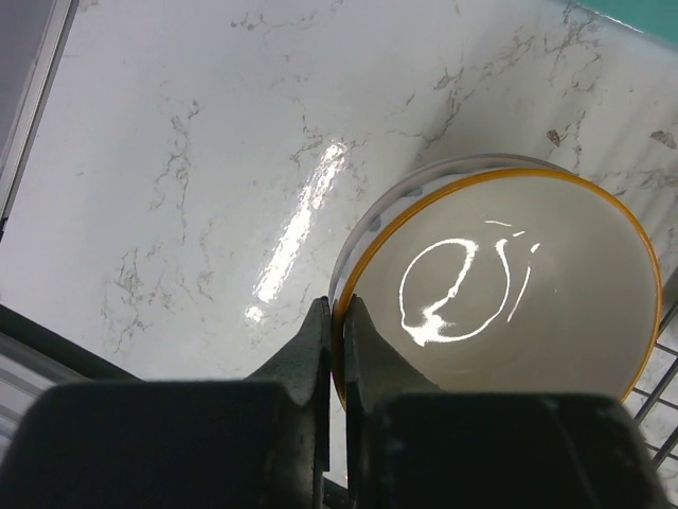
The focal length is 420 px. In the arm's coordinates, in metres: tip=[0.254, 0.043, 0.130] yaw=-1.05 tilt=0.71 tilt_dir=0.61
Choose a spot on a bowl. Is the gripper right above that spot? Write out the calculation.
Bowl: pixel (500, 269)
Going straight down, the gripper lands at: (357, 253)
Offset right in the picture ≈ 0.063 m
Offset up in the picture ≈ 0.009 m (measured parallel to the ground, though from here the point appears below the landing spot)
Picture right, in the arm's axes = (cos(yaw), sin(yaw)) = (cos(-1.05), sin(-1.05)) = (0.498, -0.867)
Picture up, in the arm's axes = (-sin(yaw), cos(yaw)) = (0.867, 0.498)
Move = offset right * picture right + offset up * picture up = 0.063 * (0.498, -0.867) + 0.009 * (0.867, 0.498) = (0.039, -0.050) m
Target = tip + move = (0.254, 0.043) + (0.039, -0.050) = (0.293, -0.007) m
Length of the move = sqrt(0.039^2 + (-0.050)^2) = 0.063 m
Lined up (within 0.02 m)? 0.063 >= 0.02, so no
